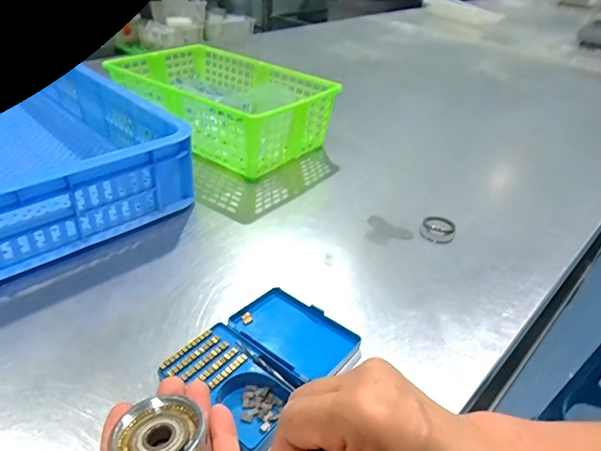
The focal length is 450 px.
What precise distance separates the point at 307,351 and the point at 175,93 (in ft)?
1.45

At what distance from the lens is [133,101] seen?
24.23 inches

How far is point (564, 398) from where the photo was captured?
1.09 metres

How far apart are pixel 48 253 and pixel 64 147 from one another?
0.29 m

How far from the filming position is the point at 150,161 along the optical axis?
1.705ft

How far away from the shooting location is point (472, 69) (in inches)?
46.38

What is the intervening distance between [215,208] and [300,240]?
11.9 cm

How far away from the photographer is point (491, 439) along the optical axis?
215mm

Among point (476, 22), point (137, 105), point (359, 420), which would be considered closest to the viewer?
point (359, 420)

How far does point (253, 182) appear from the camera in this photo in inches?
25.79

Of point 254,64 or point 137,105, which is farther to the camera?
point 254,64

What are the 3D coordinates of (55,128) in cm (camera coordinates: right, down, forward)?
(-40.6, -16.0, 74.9)

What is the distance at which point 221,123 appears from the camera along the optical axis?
64.6 cm

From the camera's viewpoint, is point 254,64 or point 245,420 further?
point 254,64

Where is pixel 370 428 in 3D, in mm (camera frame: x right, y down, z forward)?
(29, 84, 187)

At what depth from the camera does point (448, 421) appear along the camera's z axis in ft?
0.68

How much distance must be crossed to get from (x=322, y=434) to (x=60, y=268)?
1.258 feet

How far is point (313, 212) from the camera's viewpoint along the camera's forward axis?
23.94 inches

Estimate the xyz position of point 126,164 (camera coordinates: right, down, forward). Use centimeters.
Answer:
(-19.5, -6.9, 50.3)

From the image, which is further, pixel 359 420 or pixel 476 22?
pixel 476 22

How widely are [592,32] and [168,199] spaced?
175.1 cm

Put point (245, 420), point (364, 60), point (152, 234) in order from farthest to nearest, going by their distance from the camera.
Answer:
point (364, 60) → point (152, 234) → point (245, 420)

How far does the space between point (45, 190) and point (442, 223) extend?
0.46 m
